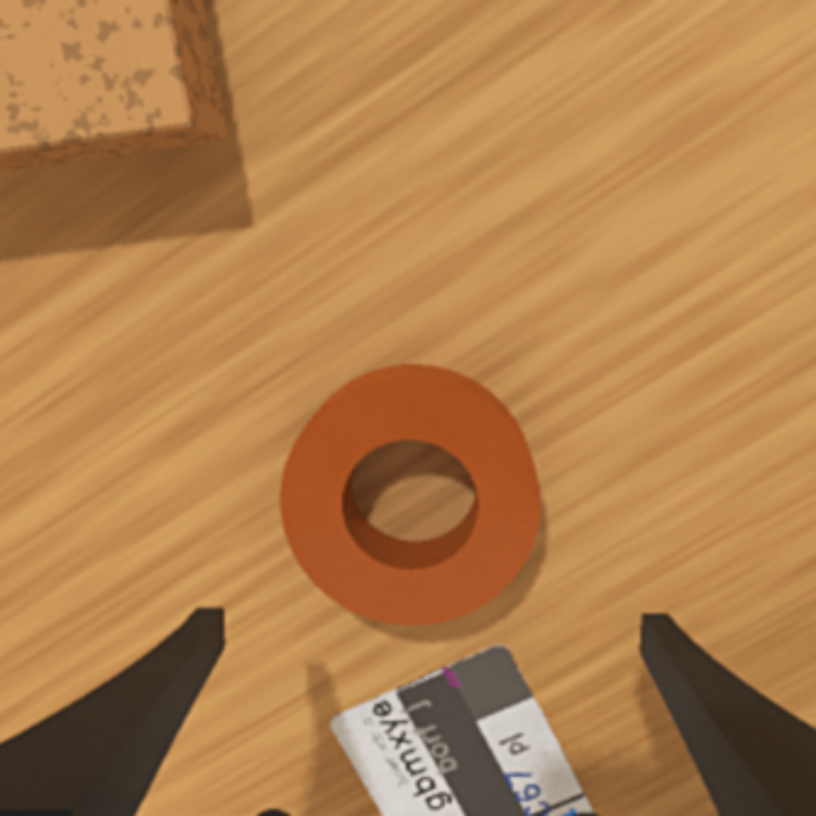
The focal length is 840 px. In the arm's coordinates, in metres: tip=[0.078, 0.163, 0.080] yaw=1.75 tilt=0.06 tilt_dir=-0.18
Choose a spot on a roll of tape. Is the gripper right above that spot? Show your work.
Roll of tape: at (387, 560)
Where the gripper would land: (439, 534)
Error right in the picture ~ -0.012 m
Error up in the picture ~ -0.001 m
Picture right, in the arm's axes = (cos(yaw), sin(yaw)) = (cos(1.75), sin(1.75)) = (-0.178, 0.984)
Picture up, in the arm's axes = (-sin(yaw), cos(yaw)) = (-0.984, -0.178)
Move = error right * picture right + error up * picture up = -0.012 * (-0.178, 0.984) + (-0.001) * (-0.984, -0.178) = (0.003, -0.012) m
Goal = tip + move = (0.078, 0.163) + (0.003, -0.012) = (0.081, 0.151) m
Length of the move = sqrt(0.003**2 + (-0.012)**2) = 0.012 m
Lined up (within 0.02 m)? 0.012 < 0.02, so yes
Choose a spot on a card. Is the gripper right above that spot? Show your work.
Card: at (462, 748)
Where the gripper would land: (439, 534)
Error right in the picture ~ 0.007 m
Error up in the picture ~ -0.063 m
Picture right, in the arm's axes = (cos(yaw), sin(yaw)) = (cos(1.75), sin(1.75)) = (-0.178, 0.984)
Picture up, in the arm's axes = (-sin(yaw), cos(yaw)) = (-0.984, -0.178)
Move = error right * picture right + error up * picture up = 0.007 * (-0.178, 0.984) + (-0.063) * (-0.984, -0.178) = (0.061, 0.018) m
Goal = tip + move = (0.078, 0.163) + (0.061, 0.018) = (0.139, 0.181) m
Length of the move = sqrt(0.061**2 + 0.018**2) = 0.064 m
Lined up (within 0.02 m)? 0.064 >= 0.02, so no
